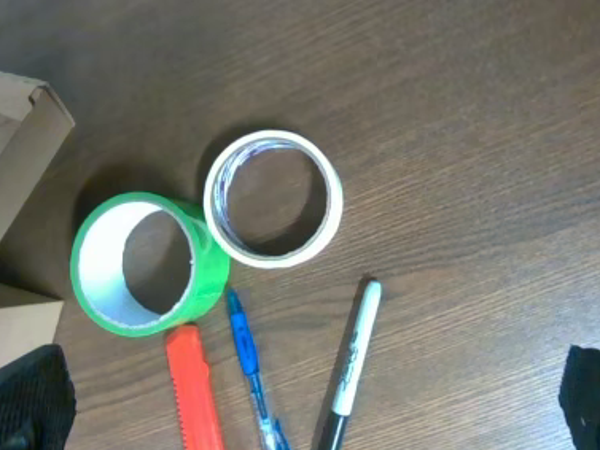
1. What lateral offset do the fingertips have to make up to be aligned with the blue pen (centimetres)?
3.4 cm to the left
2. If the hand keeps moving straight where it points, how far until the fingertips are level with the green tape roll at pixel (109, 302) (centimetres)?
approximately 20.2 cm
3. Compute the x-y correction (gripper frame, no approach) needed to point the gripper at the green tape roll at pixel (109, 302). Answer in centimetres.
14.1 cm to the left, 14.1 cm down
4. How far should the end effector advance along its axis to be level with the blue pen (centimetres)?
approximately 16.7 cm
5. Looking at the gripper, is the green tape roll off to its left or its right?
left
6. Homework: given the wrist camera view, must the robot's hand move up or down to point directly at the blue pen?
down
